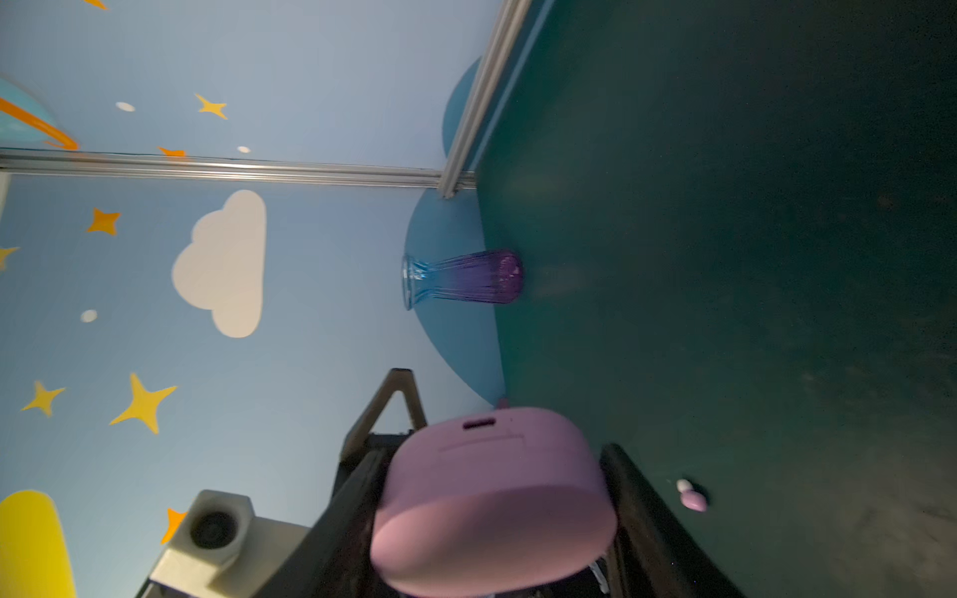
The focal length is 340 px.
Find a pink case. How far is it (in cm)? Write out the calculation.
Location: (496, 514)
Opposite edges: (374, 528), (604, 479)
Size in the image = sqrt((604 - 374)**2 + (528 - 479)**2) = 235 px
True size ~ 5.3 cm
Depth = focal length * true size / size in the image = 340 * 5.3 / 235 = 7.7 cm
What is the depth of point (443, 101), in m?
0.689
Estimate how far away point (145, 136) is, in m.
0.647
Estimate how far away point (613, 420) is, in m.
0.428
